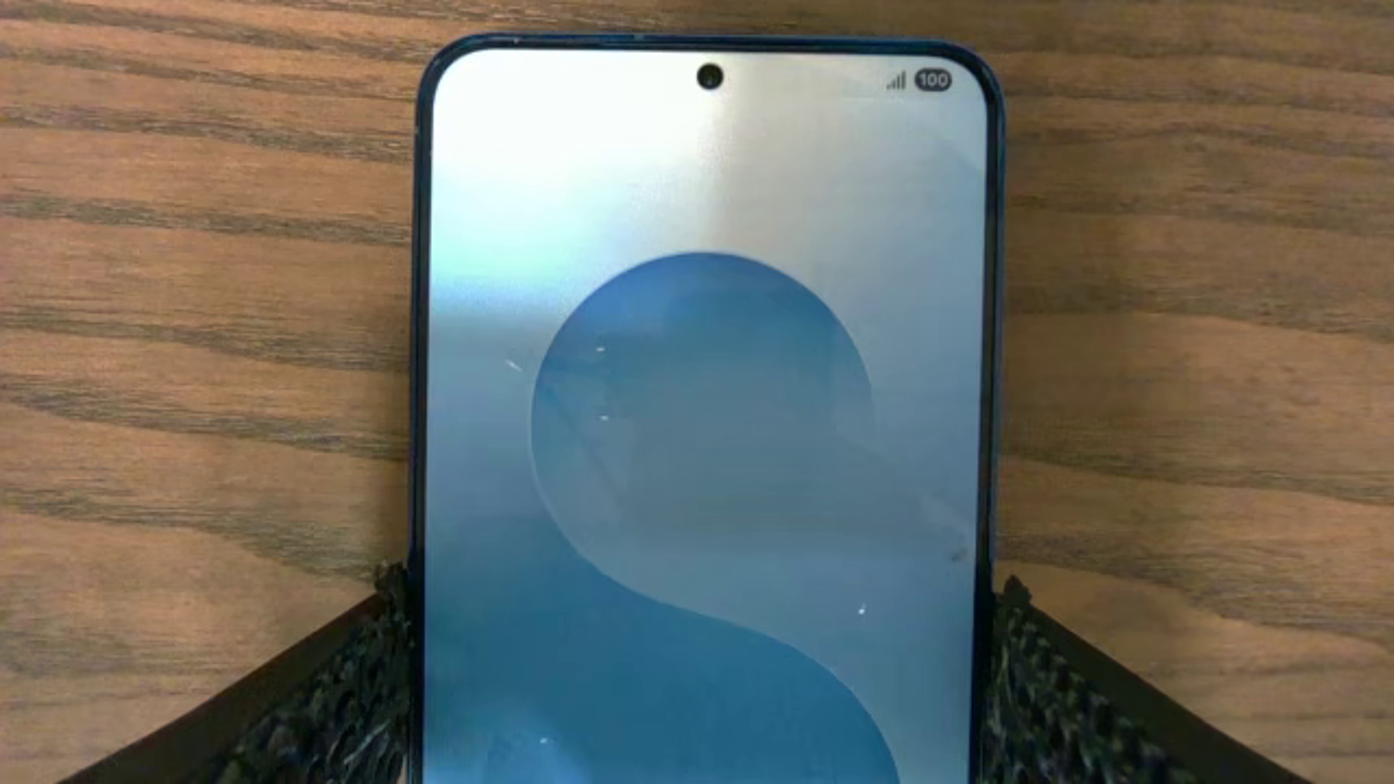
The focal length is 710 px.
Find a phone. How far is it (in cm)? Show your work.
Position in the image: (704, 297)
Edge pixels: (411, 407), (993, 415)
Apparent size = sqrt((993 - 411)**2 + (415 - 407)**2) = 582 px
Real size ~ 7.5 cm
Depth = focal length * real size / apparent size = 710 * 7.5 / 582 = 9.1 cm
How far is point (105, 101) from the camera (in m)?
0.093
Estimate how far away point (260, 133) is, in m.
0.094
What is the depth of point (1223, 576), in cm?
10.5
